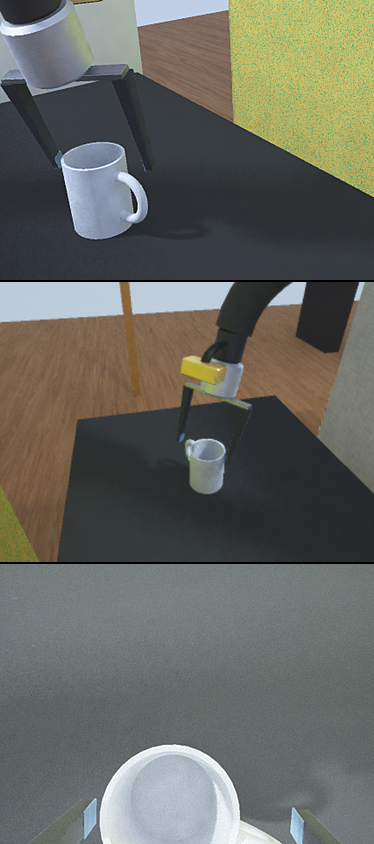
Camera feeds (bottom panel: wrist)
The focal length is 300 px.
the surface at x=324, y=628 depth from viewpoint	25.1cm
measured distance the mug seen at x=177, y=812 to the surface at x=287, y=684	12.9cm
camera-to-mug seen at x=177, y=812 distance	21.6cm
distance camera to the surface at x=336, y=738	23.3cm
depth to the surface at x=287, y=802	22.3cm
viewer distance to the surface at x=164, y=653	24.2cm
